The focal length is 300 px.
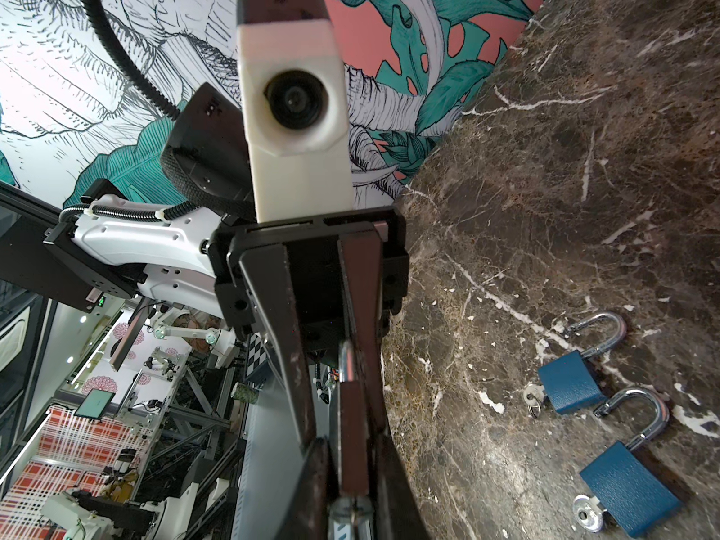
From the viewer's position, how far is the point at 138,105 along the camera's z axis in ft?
1.844

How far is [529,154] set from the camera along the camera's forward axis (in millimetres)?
405

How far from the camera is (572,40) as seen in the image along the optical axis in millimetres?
436

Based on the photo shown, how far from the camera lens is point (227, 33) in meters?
0.529

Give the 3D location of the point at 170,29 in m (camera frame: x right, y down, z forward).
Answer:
(-0.323, -0.383, 0.515)

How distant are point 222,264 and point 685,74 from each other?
420 mm

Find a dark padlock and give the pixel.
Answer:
(347,362)

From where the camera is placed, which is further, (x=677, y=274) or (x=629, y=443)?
(x=677, y=274)

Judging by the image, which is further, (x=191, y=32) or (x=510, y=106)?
(x=191, y=32)

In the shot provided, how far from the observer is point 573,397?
233 millimetres

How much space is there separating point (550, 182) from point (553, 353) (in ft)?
0.618

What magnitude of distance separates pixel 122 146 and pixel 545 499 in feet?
2.681

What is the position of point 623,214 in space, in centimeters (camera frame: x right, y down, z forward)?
(23.1, -4.5, 27.8)

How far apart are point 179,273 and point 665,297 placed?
0.487m

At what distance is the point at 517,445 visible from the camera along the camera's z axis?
261 mm

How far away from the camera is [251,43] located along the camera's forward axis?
0.299 feet

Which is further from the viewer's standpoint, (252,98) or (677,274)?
(677,274)

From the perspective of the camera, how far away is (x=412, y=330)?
43.7 centimetres
